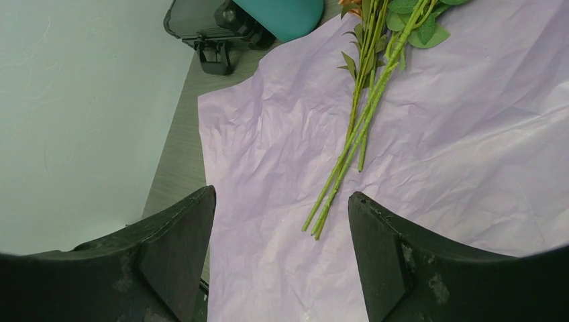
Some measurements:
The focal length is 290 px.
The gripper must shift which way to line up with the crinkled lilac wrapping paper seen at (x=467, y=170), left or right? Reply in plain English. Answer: I'd say right.
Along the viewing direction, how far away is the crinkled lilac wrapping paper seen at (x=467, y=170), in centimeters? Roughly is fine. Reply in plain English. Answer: I'd say 26cm.
